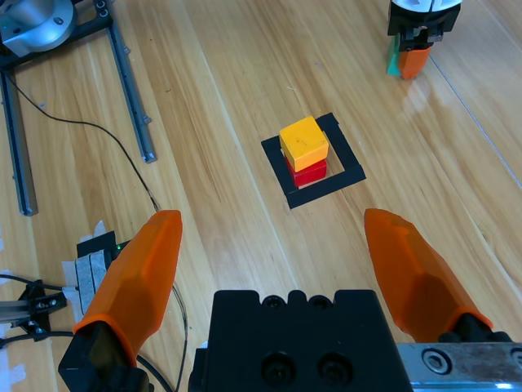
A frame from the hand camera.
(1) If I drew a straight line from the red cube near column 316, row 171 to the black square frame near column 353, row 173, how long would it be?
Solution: 5.5 cm
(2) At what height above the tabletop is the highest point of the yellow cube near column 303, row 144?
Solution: 8.1 cm
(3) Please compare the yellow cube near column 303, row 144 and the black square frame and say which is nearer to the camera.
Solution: the yellow cube
